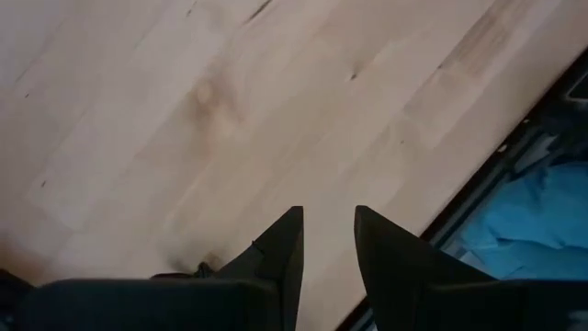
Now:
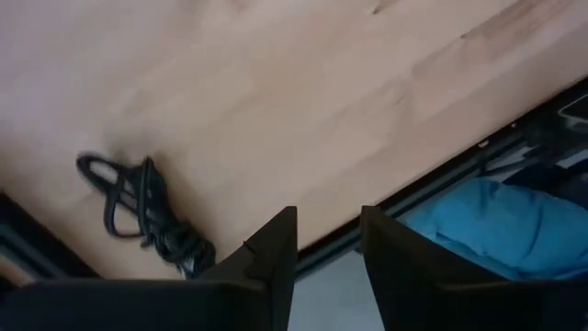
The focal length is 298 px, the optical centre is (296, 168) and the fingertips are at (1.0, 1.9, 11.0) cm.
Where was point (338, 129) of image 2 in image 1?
[355, 181]
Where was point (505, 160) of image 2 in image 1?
[532, 157]
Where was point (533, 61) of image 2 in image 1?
[517, 61]
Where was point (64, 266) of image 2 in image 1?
out of view
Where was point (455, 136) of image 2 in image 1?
[471, 151]
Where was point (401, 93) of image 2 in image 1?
[402, 133]
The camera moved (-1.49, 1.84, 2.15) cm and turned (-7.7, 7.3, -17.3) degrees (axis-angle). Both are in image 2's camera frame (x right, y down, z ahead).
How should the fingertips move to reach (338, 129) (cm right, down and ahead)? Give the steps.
In image 1: (355, 181)
Lens distortion: small
Corrected for the turn = (355, 181) rotated by (7.7, -7.3, 17.3) degrees = (316, 153)
Shift in y = 153 - 129 = 24 px
Pixels from centre = 153 - 168 = -15 px
Depth = (focal length * move down - pixels from centre * move ahead) / shift = (298 * 1.84 - (-15) * 2.15) / 24 = (548.32 - (-32.25)) / 24 = 580.57 / 24 = 24.2 cm
Right of the camera = (x - centre x) * depth / focal length = (338 - 296) * 24.2 / 298 = 3.4 cm
Down from the camera = (y - centre y) * depth / focal length = (129 - 168) * 24.2 / 298 = -3.2 cm
From the fingertips = (right, down, depth) - fingertips = (3.4, -3.2, 24.2) - (1.0, 1.9, 11.0) = (2.4, -5.1, 13.2) cm
Between the fingers? no
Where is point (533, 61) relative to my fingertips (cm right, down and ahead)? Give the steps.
In image 1: (517, 61)
Lens distortion: small
Corrected for the turn = (517, 61) rotated by (7.7, -7.3, 17.3) degrees = (497, 89)
Shift in x = 497 - 533 = -36 px
Pixels from centre = 497 - 296 = 201 px
Depth = (focal length * move right - pixels from centre * move ahead) / shift = (298 * (-1.49) - 201 * 2.15) / (-36) = (-444.02 - 432.15) / (-36) = -876.17 / (-36) = 24.3 cm
Right of the camera: about 19.6 cm
Down from the camera: about -8.9 cm
From the fingertips = (right, down, depth) - fingertips = (19.6, -8.9, 24.3) - (1.0, 1.9, 11.0) = (18.6, -10.8, 13.3) cm
Between the fingers? no
